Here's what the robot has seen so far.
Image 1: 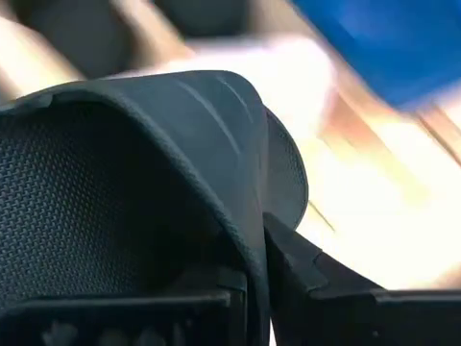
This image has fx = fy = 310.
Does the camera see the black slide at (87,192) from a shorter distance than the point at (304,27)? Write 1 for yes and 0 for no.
1
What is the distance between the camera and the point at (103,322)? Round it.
About 4 cm.
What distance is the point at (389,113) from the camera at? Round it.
Estimated at 31 cm.
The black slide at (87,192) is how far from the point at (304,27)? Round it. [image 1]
My estimate is 29 cm.
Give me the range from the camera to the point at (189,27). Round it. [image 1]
Roughly 33 cm.
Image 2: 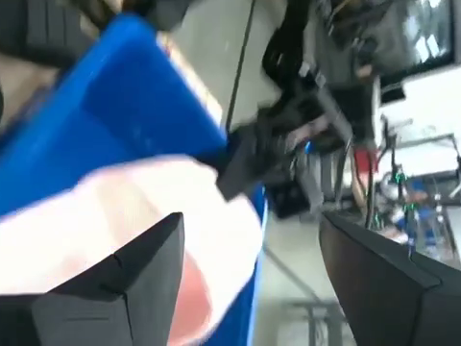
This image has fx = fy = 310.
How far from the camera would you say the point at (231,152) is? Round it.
Looks like 29 cm.
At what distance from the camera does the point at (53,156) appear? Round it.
49 cm, roughly.
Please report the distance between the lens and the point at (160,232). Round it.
Around 9 cm.
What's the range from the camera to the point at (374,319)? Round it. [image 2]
8 cm or so.
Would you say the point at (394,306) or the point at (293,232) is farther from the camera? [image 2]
The farther one is the point at (293,232).
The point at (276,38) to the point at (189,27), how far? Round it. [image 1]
They're about 9 cm apart.
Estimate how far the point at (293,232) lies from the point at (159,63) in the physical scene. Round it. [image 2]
349 cm or so.
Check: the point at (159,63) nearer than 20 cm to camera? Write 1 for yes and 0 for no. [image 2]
0
